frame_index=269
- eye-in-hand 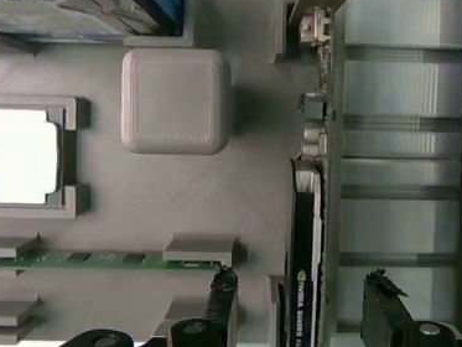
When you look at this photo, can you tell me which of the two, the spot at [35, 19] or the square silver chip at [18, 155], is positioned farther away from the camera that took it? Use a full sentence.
Of the spot at [35, 19] and the square silver chip at [18, 155], the more distant from the viewpoint is the square silver chip at [18, 155].

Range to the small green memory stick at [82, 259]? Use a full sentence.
The camera sees the small green memory stick at [82, 259] at a depth of 27.0 cm.

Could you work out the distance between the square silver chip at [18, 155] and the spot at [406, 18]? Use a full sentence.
The distance of the square silver chip at [18, 155] from the spot at [406, 18] is about 22.5 cm.

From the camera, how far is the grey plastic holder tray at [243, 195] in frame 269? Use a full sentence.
The grey plastic holder tray at [243, 195] in frame 269 has a depth from the camera of 27.8 cm.

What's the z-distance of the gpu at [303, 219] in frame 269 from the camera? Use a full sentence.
From the lens, the gpu at [303, 219] in frame 269 is about 20.0 cm away.

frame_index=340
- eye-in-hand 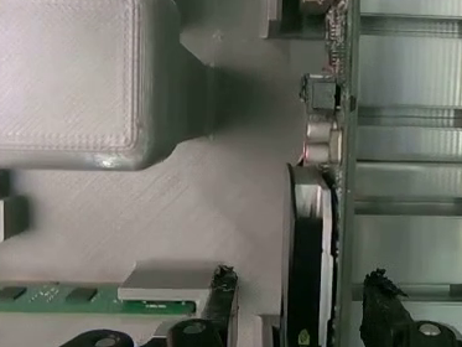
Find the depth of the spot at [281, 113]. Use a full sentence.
The depth of the spot at [281, 113] is 20.8 cm.

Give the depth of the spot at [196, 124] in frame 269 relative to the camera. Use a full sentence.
The z-distance from the camera to the spot at [196, 124] in frame 269 is 13.4 cm.

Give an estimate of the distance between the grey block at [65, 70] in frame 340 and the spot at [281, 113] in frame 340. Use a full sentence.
The grey block at [65, 70] in frame 340 and the spot at [281, 113] in frame 340 are 14.6 cm apart.

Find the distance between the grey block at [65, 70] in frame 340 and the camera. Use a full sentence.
The depth at the grey block at [65, 70] in frame 340 is 7.0 cm.

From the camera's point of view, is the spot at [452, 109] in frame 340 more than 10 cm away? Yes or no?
Yes.

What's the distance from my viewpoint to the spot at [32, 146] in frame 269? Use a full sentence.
Relative to the camera, the spot at [32, 146] in frame 269 sits at a depth of 26.5 cm.

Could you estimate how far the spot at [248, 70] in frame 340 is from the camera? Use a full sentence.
The distance from the camera to the spot at [248, 70] in frame 340 is 20.6 cm.

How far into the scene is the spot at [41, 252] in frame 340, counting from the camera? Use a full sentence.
The spot at [41, 252] in frame 340 sits 22.2 cm from the camera.

